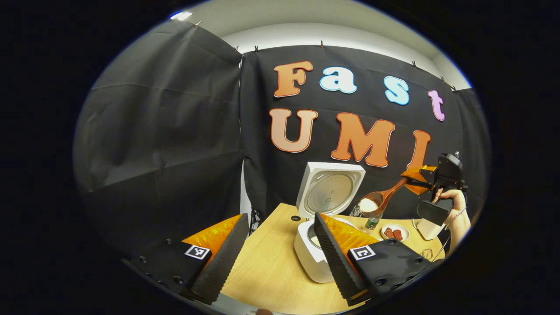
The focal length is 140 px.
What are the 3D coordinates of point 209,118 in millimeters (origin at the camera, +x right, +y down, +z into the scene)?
(-397, -253, 676)

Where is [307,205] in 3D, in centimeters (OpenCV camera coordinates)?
(8.1, 16.5, 40.6)

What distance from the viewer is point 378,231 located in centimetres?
51.9

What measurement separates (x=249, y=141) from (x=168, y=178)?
601mm

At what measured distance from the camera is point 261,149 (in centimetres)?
95.4

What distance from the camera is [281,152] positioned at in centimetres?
85.9

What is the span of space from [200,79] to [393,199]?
1387mm

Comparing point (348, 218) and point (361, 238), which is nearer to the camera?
point (361, 238)

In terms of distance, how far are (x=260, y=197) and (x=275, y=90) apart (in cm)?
88.2

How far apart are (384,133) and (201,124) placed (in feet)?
3.292

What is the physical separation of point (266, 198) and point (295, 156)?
0.484 metres

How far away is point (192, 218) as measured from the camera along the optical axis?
1.881 feet

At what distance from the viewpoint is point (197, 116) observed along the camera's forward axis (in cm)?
59.5

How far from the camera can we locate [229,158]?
84.0cm

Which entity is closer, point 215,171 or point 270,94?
point 215,171

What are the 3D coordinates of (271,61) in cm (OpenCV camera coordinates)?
(-7.7, -83.4, 81.1)

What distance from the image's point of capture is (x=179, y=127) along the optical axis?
1.647ft

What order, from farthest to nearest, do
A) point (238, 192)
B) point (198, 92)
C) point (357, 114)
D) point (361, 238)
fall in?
point (238, 192)
point (357, 114)
point (198, 92)
point (361, 238)

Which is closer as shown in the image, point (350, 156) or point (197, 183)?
point (197, 183)

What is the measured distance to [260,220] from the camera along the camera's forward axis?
113.4 centimetres

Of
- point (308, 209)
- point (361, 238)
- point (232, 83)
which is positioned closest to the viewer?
point (361, 238)

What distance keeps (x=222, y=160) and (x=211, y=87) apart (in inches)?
20.01

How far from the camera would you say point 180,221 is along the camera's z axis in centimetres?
49.8
